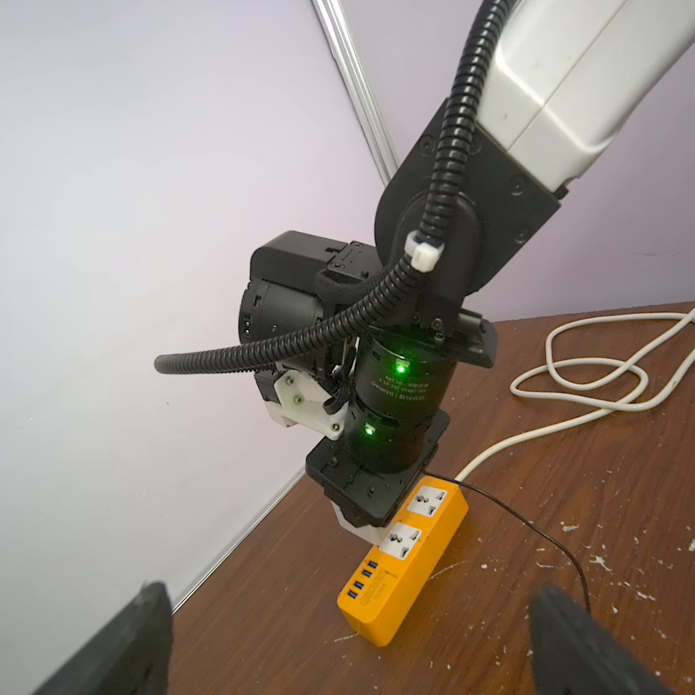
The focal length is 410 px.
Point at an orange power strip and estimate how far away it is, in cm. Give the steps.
Position in the image: (393, 595)
Endpoints: (356, 631), (449, 482)
Size in pixels = √((449 − 356)² + (631 − 482)²) = 176 px
Real size ≈ 15.8 cm
Depth = focal length × real size / size in pixels = 410 × 15.8 / 176 = 36.8 cm
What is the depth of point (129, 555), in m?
0.511
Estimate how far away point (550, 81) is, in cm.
14.6
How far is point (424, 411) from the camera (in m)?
0.235
